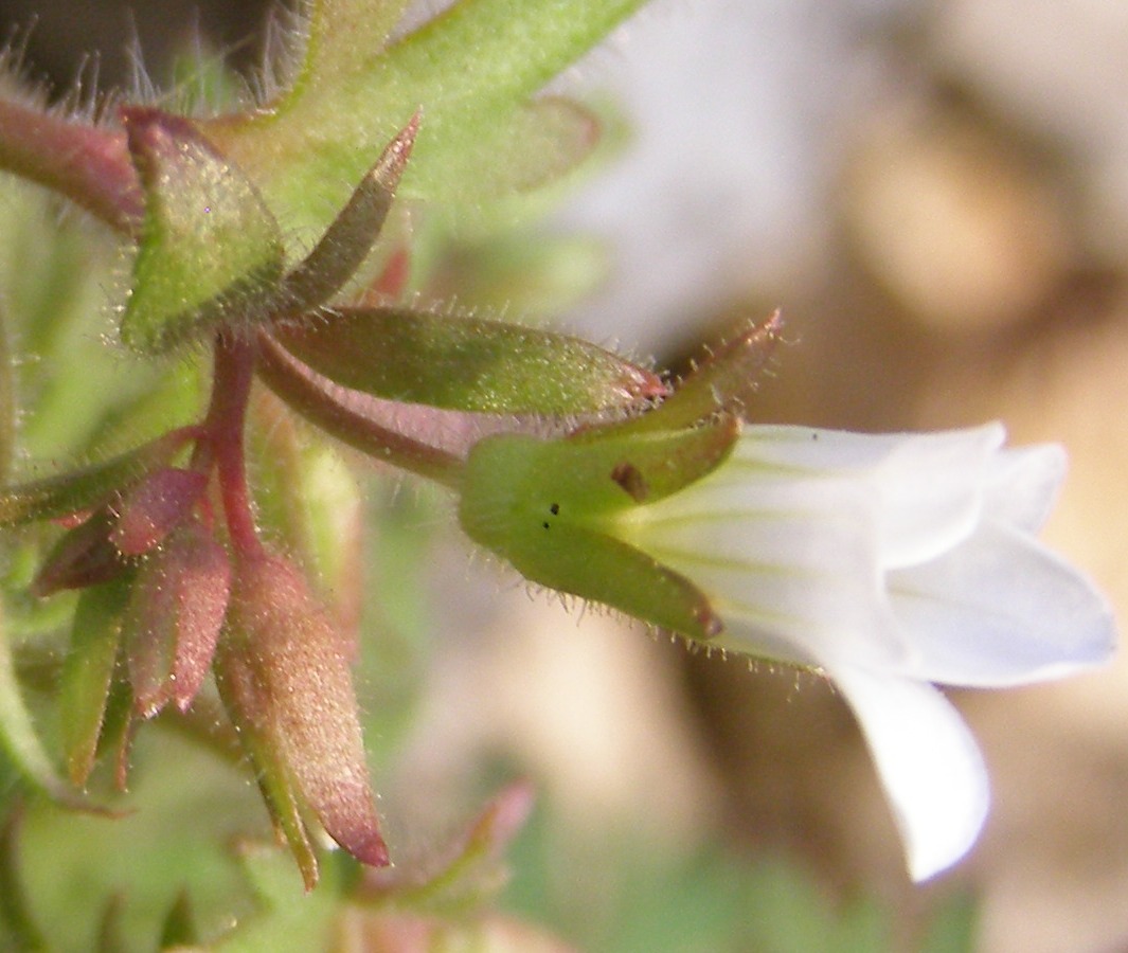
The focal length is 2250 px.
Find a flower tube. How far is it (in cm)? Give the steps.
Position in the image: (822, 573)
Edges: (470, 455), (1093, 663)
Span in pixels = √((1093 − 470)² + (663 − 455)²) = 657 px
Real span ≈ 1.4 cm
Distance = focal length × real span ÷ span in pixels = 2250 × 1.4 ÷ 657 = 4.8 cm
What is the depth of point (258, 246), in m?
0.049
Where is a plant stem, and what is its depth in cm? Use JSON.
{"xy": [231, 435], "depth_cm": 5.4}
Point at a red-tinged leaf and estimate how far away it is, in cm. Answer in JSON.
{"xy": [465, 362], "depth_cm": 5.2}
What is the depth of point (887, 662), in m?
0.047
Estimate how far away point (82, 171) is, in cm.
5.8
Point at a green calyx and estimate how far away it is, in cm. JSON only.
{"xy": [586, 514], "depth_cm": 5.1}
